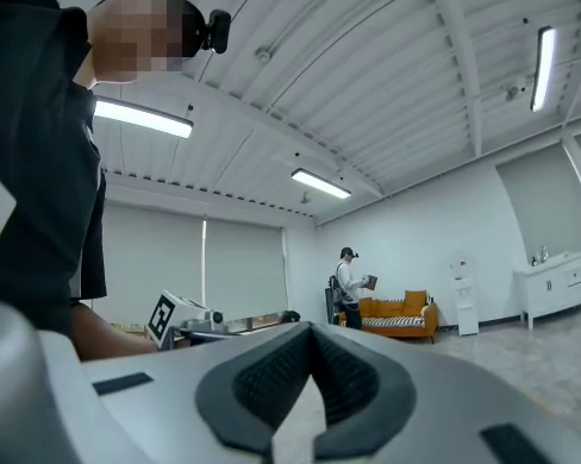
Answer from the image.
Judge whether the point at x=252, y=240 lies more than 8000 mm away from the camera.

No.

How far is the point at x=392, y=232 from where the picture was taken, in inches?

About 126 in.

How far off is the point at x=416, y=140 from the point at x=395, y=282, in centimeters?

About 252 cm.

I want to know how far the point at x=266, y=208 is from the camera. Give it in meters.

About 3.90 m.

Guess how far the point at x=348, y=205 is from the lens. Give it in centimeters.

About 395 cm.

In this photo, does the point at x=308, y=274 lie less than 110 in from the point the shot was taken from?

No.

